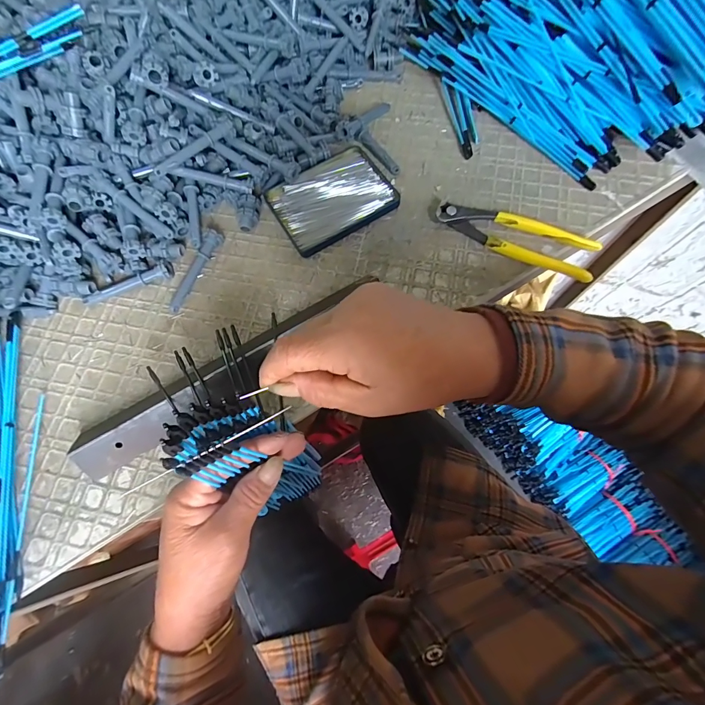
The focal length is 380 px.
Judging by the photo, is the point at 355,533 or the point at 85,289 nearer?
the point at 85,289

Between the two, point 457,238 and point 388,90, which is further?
point 388,90

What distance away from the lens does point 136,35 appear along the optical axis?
1.316 feet

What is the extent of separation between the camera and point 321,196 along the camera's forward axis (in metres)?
0.440

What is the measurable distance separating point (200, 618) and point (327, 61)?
0.574 meters

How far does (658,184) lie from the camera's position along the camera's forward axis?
412 mm

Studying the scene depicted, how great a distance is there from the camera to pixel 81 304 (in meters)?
0.404

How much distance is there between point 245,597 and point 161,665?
26.7cm

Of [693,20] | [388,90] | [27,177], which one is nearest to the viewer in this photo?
[693,20]

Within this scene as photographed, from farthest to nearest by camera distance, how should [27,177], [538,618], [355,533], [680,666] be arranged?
[355,533], [27,177], [538,618], [680,666]

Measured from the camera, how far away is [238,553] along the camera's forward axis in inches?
9.48

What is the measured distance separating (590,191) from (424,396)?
36.4 cm

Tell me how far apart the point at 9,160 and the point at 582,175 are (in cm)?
59.3

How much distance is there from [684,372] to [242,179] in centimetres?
42.1

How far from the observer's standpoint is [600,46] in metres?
0.367

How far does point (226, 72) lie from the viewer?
438mm

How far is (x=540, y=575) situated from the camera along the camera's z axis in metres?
0.250

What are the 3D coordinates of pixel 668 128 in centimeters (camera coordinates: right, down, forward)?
(30.4, -21.5, 36.4)

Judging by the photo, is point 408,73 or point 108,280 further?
point 408,73

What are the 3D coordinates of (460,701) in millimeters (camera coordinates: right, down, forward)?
(57, 184, 200)

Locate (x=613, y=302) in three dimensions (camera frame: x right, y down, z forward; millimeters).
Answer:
(578, -111, 839)

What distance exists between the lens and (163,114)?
0.397m

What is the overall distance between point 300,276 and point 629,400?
30.3 cm
